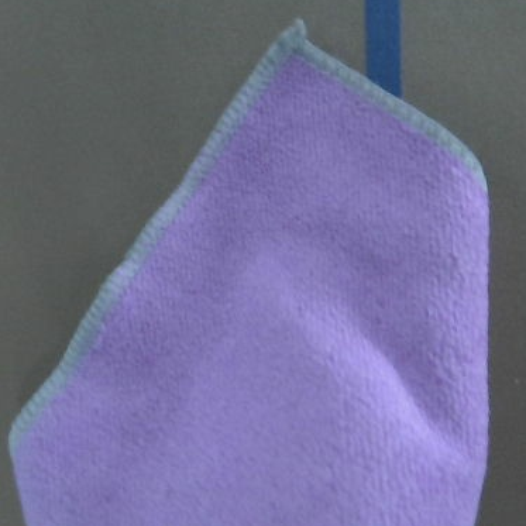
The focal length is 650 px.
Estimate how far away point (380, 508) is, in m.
0.151
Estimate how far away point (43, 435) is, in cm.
20.0
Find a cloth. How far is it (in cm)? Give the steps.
Position in the image: (248, 447)
Opposite edges: (72, 339), (485, 339)
Apparent span = 485 - 72 = 413 px
Actual span ≈ 12.1 cm
Depth = focal length × actual span / apparent span = 650 × 12.1 / 413 = 19.0 cm
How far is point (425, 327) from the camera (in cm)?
16.9
